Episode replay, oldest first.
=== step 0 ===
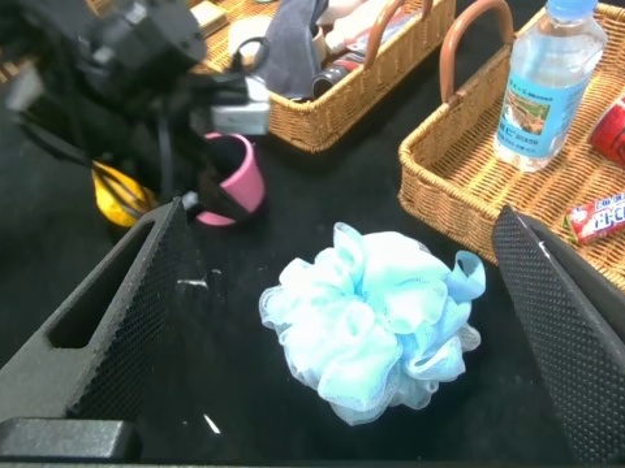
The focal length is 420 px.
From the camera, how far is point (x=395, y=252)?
29.7 cm.
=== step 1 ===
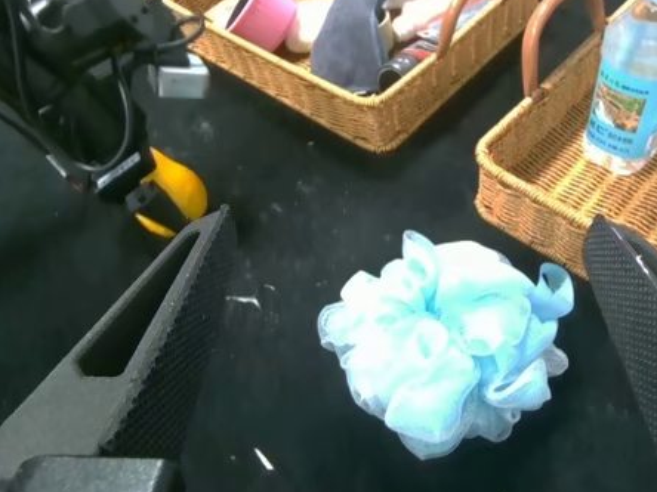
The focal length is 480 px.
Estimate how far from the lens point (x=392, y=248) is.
42.6 cm.
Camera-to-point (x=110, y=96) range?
39.1 cm.
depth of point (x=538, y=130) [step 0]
38.0 cm.
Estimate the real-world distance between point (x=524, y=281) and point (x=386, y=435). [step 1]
14.6 cm.
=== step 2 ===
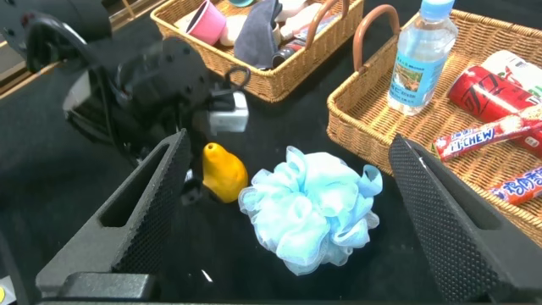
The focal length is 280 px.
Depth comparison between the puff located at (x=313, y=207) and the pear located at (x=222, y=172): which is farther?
The pear.
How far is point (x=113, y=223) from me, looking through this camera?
8.3 cm.
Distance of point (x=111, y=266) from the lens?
6.7 cm.
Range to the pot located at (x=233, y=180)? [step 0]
39.6 cm.
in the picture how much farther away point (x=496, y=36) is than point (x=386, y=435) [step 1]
18.1 cm.
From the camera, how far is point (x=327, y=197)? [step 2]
28.7 cm.
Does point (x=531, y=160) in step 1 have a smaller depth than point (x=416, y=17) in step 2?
No.
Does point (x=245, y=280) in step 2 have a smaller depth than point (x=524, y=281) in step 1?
No.
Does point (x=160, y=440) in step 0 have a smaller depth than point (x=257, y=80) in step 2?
Yes.
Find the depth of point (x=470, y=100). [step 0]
43.1 cm.
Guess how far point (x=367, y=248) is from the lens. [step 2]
33.5 cm.
